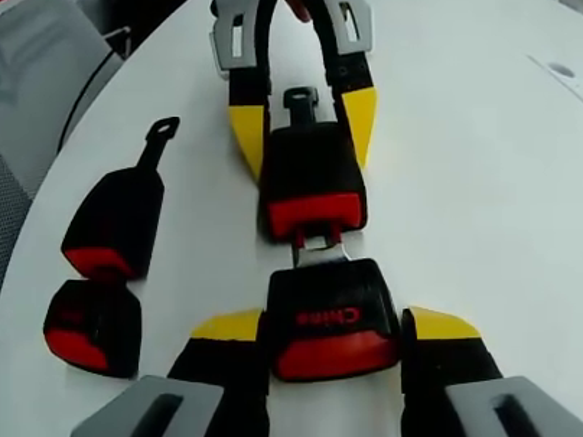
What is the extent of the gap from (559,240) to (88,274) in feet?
0.884

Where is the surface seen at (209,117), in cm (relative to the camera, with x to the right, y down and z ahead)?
(-7.1, -8.4, 24.4)

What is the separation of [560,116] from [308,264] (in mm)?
267

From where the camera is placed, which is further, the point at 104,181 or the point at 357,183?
the point at 104,181

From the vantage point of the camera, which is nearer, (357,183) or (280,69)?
(357,183)

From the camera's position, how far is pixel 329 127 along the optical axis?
6.72 inches

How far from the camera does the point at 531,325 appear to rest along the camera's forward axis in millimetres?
105

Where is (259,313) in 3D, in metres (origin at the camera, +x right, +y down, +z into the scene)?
(-0.012, 0.035, 0.107)

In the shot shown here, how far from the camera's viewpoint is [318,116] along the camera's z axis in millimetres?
221

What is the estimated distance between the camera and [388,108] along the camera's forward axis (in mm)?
216

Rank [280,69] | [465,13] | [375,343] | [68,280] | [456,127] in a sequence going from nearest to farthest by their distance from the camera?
[375,343]
[68,280]
[456,127]
[280,69]
[465,13]

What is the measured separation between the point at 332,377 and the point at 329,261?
5.0cm

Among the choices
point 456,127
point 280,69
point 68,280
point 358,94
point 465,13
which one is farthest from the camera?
point 465,13

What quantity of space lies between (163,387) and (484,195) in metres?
0.180

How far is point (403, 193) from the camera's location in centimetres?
16.6

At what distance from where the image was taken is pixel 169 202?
0.619ft

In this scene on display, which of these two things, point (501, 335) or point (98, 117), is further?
point (98, 117)

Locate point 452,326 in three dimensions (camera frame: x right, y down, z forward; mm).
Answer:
(52, 38, 88)

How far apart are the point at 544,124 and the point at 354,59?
0.181 meters

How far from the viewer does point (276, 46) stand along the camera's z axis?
324 millimetres

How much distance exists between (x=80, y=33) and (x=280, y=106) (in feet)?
1.233

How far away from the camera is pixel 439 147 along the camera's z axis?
18.4 centimetres

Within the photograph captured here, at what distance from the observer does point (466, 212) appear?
0.493ft
